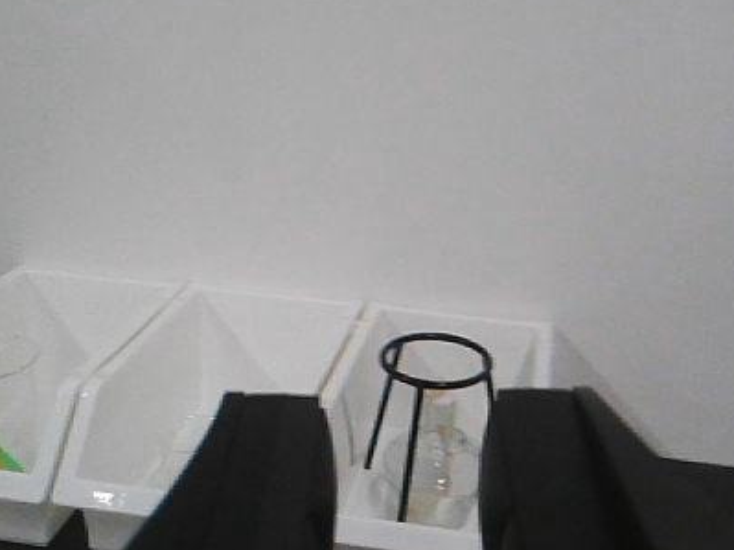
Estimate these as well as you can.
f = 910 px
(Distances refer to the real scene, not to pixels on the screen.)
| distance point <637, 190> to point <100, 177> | 44.4 cm |
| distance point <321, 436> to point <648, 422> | 69.8 cm |
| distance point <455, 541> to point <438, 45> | 35.9 cm |
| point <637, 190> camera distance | 69.5 cm |
